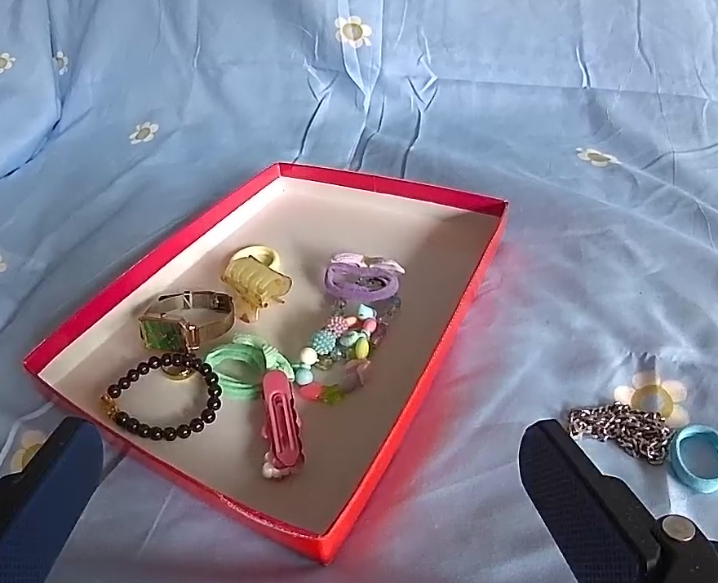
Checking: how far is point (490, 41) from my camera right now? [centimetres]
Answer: About 54.1 cm.
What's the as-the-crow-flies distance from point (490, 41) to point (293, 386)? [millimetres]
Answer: About 490 mm.
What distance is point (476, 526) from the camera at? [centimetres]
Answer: About 18.6 cm.
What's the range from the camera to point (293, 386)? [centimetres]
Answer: About 26.6 cm.
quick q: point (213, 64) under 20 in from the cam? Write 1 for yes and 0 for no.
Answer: 0
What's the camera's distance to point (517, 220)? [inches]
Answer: About 15.2 in.
